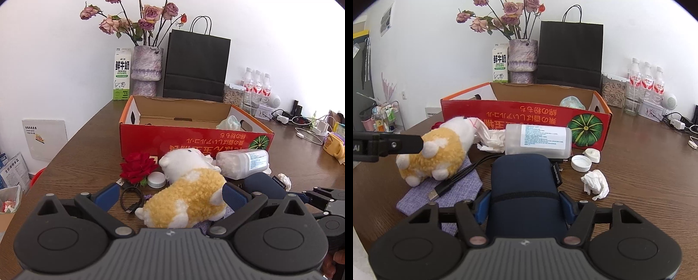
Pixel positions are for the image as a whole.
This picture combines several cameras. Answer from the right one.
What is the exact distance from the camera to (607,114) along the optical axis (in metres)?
0.233

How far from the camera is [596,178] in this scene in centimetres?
16.6

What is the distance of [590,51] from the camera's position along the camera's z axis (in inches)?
18.23

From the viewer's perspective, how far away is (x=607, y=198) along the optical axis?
17.4cm

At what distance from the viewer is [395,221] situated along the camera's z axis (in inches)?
5.20

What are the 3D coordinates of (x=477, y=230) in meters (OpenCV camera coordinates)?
(-0.022, 0.033, 0.063)

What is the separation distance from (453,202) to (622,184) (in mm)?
217

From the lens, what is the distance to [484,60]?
0.750 metres

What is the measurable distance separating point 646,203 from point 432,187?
27.9 cm

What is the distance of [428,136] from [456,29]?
0.969 meters

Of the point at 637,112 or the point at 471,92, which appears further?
the point at 637,112

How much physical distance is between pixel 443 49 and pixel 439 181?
104.6 centimetres

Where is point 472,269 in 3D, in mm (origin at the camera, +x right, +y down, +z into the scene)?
(-17, 36, 39)

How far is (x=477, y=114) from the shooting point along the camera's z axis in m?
0.282

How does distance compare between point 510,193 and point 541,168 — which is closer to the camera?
point 510,193

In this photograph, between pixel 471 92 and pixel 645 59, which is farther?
pixel 645 59

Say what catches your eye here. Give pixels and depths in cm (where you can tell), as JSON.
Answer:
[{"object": "yellow-and-white plush toy", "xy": [439, 150], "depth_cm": 16.0}, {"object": "USB cable", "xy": [439, 189]}, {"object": "red cardboard box", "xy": [525, 114], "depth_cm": 25.7}, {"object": "navy soft case", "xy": [525, 189], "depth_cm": 12.0}, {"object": "crumpled tissue", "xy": [595, 184], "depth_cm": 16.4}, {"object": "purple cloth", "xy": [456, 194], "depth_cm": 16.8}]

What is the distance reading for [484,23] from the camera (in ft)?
1.497
